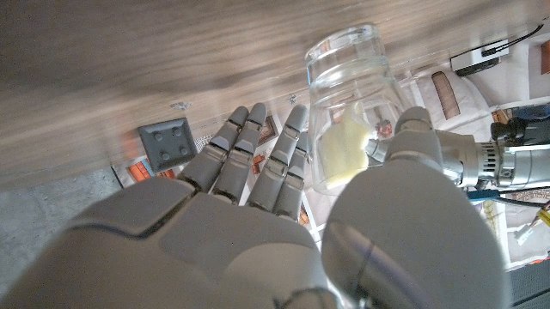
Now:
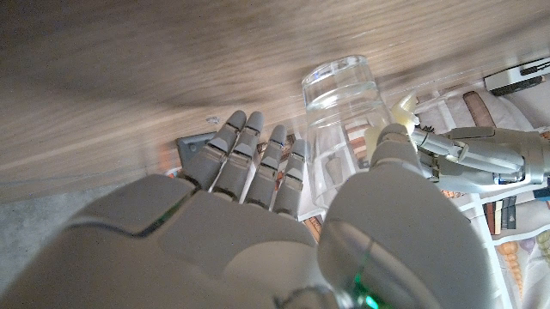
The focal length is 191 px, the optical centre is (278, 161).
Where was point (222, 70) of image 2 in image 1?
[185, 48]
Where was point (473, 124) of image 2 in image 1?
[440, 104]
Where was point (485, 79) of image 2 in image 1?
[451, 59]
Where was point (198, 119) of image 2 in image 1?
[163, 105]
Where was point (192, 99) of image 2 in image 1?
[151, 83]
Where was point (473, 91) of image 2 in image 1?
[441, 71]
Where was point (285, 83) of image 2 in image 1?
[262, 63]
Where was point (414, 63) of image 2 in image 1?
[394, 43]
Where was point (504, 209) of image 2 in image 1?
hidden
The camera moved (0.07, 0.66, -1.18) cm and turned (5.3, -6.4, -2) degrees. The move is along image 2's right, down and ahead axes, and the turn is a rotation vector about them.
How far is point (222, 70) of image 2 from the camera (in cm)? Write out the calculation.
Match in image 1: (185, 48)
Lens distortion: small, but non-square pixels can throw off triangulation
Depth by eye ≈ 11.5 cm
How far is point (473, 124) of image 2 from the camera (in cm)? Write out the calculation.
Match in image 1: (440, 104)
Lens distortion: small
Without the rotation = (440, 104) rotated by (-5.3, 6.4, 2) degrees = (478, 124)
Shift in x = 478 - 473 = 5 px, too small to triangulate
Depth by eye ≈ 64.4 cm
